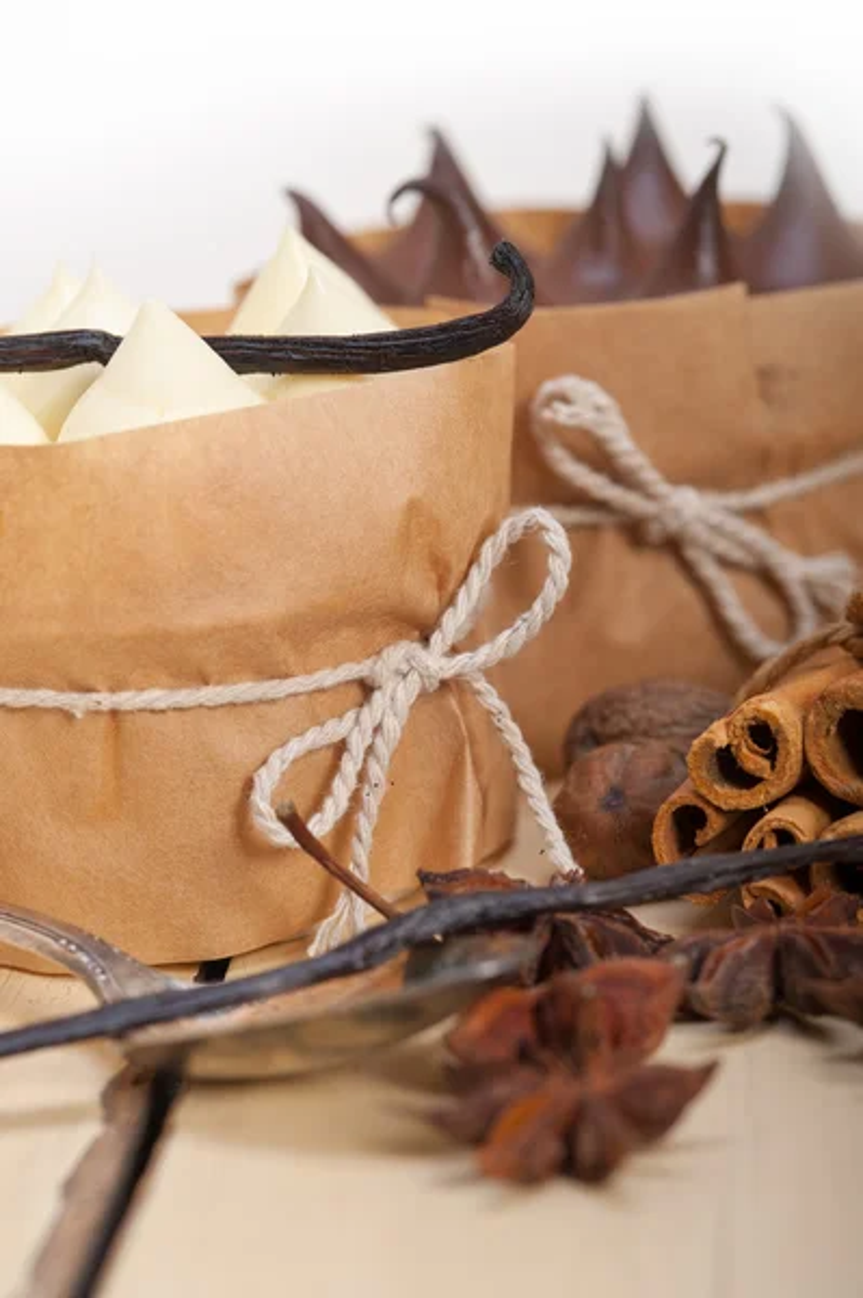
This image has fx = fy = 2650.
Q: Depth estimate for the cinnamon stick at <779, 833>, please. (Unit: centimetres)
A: 30.7
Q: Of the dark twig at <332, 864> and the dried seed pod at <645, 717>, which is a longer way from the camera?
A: dried seed pod
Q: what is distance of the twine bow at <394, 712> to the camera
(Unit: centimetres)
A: 31.4
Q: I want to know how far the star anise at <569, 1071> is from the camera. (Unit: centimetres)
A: 25.5
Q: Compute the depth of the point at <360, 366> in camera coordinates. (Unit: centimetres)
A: 30.6
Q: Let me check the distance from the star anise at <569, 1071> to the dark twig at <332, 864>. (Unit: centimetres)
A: 4.5
